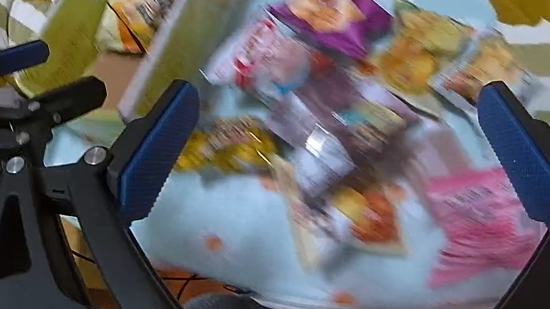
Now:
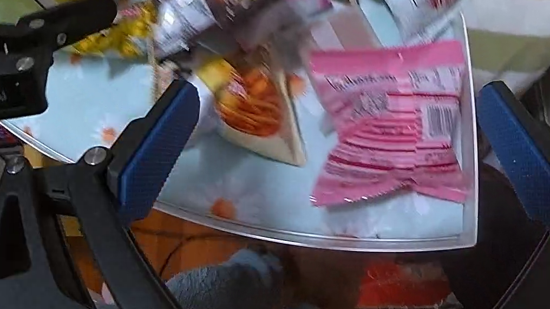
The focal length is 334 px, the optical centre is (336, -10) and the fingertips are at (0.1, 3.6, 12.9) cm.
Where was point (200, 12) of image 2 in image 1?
[342, 161]
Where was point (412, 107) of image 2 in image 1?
[508, 213]
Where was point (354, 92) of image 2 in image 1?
[466, 208]
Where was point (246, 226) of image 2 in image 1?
out of view
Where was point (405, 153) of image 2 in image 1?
[503, 247]
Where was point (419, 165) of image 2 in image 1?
[512, 252]
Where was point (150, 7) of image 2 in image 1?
[261, 136]
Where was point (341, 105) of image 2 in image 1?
[455, 216]
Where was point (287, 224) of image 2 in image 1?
[403, 305]
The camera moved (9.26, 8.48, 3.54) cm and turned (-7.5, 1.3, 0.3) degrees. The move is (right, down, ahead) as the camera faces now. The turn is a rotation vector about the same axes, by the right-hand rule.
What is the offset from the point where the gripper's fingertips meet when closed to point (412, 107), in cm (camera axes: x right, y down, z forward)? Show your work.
Match in image 1: (508, 213)
Lens distortion: too large to triangulate
Depth ~ 19.6 cm
Right of the camera ~ 4.8 cm
Down from the camera ~ 7.3 cm
Offset = (right, down, depth) - fingertips = (4.8, 7.3, 19.6) - (0.1, 3.6, 12.9) = (4.7, 3.7, 6.7) cm
Would the fingertips close on that exact spot? no
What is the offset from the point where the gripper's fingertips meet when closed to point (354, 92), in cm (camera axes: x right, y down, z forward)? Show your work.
Match in image 1: (466, 208)
Lens distortion: too large to triangulate
Depth ~ 20.8 cm
Right of the camera ~ 1.2 cm
Down from the camera ~ 6.6 cm
Offset = (right, down, depth) - fingertips = (1.2, 6.6, 20.8) - (0.1, 3.6, 12.9) = (1.1, 3.0, 7.9) cm
Would the fingertips close on that exact spot? no
